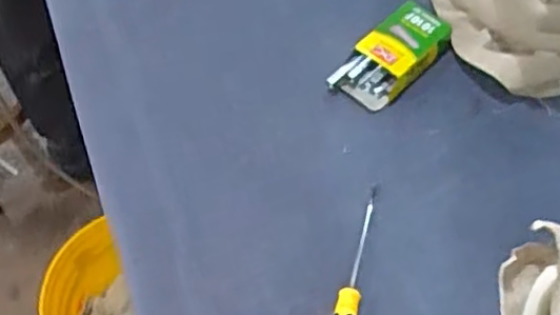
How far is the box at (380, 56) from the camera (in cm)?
88.1
